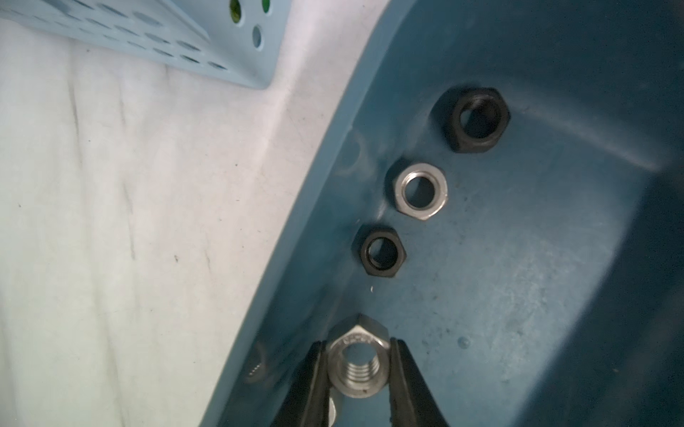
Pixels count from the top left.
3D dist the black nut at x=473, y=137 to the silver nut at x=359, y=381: 0.10 metres
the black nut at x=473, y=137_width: 0.02 metres
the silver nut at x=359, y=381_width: 0.02 metres
